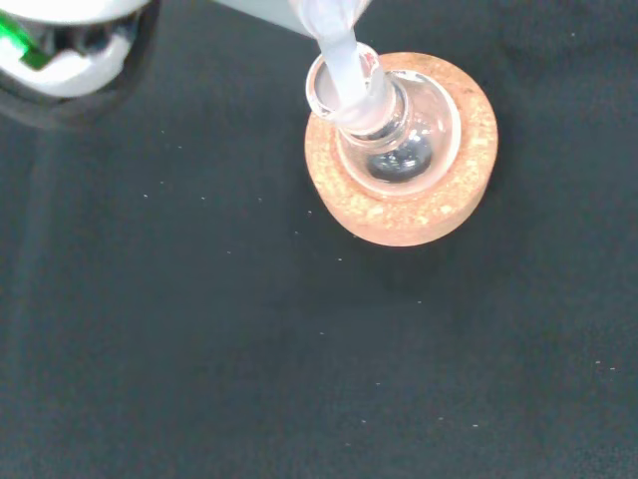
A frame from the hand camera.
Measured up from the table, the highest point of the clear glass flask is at 9.1 centimetres.
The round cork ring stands 3.0 centimetres high.
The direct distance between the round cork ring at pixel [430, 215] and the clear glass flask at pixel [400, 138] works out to 3.4 centimetres.
